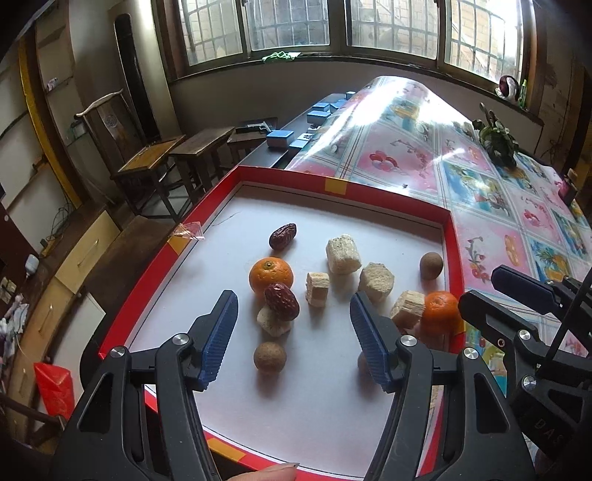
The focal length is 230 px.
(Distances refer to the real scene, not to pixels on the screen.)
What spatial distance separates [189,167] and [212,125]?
1.598 ft

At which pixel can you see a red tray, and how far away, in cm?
[389, 196], 23.0 cm

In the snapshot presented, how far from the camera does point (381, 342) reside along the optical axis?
0.077 meters

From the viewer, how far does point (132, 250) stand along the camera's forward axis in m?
0.660

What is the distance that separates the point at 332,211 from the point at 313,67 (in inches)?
49.80

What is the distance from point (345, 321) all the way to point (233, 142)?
1157 mm

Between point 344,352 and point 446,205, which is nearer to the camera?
point 344,352

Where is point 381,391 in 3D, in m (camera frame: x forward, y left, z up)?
(0.128, -0.063, -0.107)

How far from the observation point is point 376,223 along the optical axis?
0.234 meters

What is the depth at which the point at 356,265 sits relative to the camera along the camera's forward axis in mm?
177

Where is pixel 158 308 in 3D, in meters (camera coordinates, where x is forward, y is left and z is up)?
(0.177, 0.123, -0.061)

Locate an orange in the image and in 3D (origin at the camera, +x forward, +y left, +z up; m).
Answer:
(271, 275), at (0.162, 0.016, -0.024)

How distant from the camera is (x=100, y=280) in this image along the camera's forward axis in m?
0.584

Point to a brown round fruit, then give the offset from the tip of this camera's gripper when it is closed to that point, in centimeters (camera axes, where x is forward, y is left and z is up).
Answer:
(270,355), offset (0.2, 1.4, -3.8)

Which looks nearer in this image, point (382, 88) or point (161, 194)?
point (382, 88)

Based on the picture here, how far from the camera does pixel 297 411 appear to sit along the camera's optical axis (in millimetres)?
124

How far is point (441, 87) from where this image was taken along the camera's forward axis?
2.739 ft

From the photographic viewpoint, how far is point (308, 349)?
0.153m

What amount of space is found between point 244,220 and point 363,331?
0.604 feet

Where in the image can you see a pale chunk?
(274, 323)

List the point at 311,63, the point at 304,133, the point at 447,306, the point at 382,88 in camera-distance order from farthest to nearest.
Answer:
the point at 311,63 > the point at 382,88 > the point at 304,133 > the point at 447,306

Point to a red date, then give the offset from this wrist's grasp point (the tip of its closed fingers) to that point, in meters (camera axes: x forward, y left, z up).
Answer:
[282,301], offset (0.012, 0.007, -0.004)
